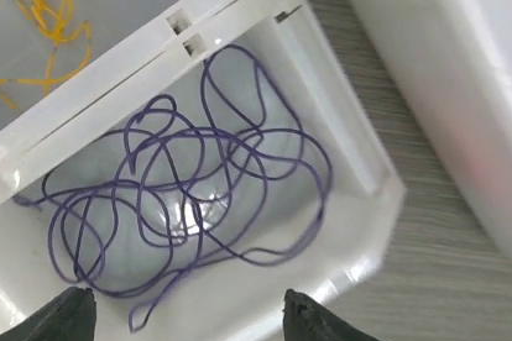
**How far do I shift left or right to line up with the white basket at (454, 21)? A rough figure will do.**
Right: 0.06 metres.

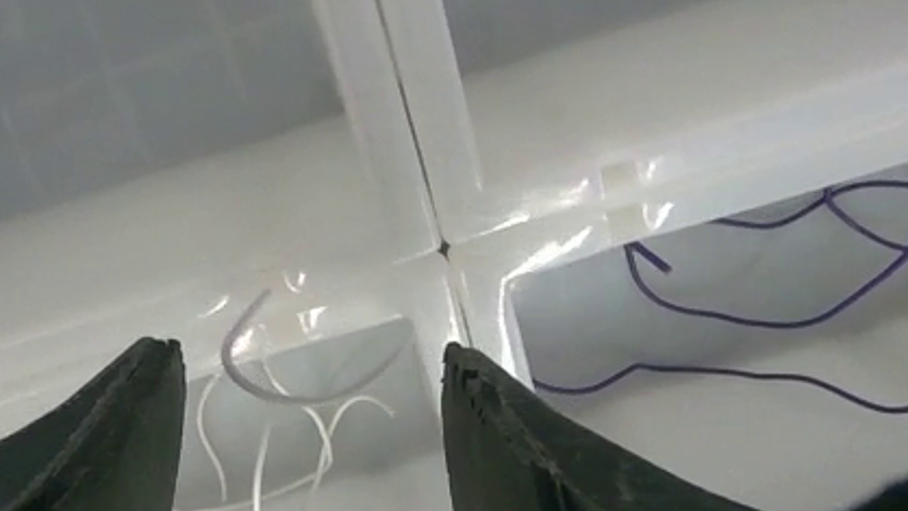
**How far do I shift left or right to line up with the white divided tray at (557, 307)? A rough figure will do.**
Right: 0.07 metres.

